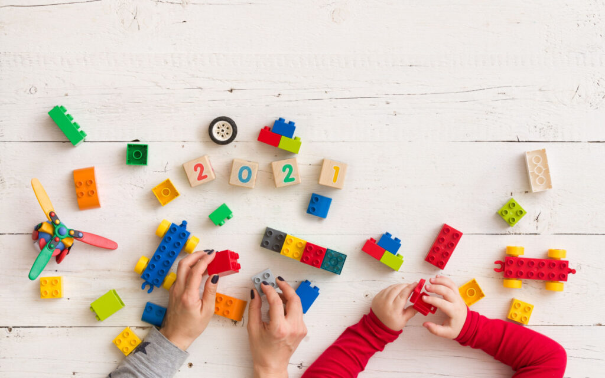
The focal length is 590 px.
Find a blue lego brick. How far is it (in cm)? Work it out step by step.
Pixel: (165, 255)
Opposite edges: (143, 289), (185, 220)
Size in the image = √((185 - 143)² + (289 - 220)²) = 81 px
Real size ≈ 11.7 cm
Distance = focal length × real size / size in the image = 590 × 11.7 / 81 = 85.2 cm
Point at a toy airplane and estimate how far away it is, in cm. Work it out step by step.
Pixel: (57, 235)
Opposite edges: (31, 180), (69, 252)
Size in the image = √((69 - 31)² + (252 - 180)²) = 81 px
Real size ≈ 11.4 cm
Distance = focal length × real size / size in the image = 590 × 11.4 / 81 = 83.0 cm
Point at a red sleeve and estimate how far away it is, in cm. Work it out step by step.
Pixel: (352, 349)
Opposite edges: (302, 377), (387, 326)
Size in the image = √((387 - 302)² + (377 - 326)²) = 99 px
Real size ≈ 14.3 cm
Distance = focal length × real size / size in the image = 590 × 14.3 / 99 = 85.2 cm
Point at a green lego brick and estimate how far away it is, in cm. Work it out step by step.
Pixel: (67, 125)
Opposite edges: (53, 107), (81, 142)
Size in the image = √((81 - 53)² + (142 - 107)²) = 45 px
Real size ≈ 6.4 cm
Distance = focal length × real size / size in the image = 590 × 6.4 / 45 = 83.9 cm
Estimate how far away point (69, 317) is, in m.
0.864
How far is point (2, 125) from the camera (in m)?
0.856
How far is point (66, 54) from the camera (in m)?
0.854
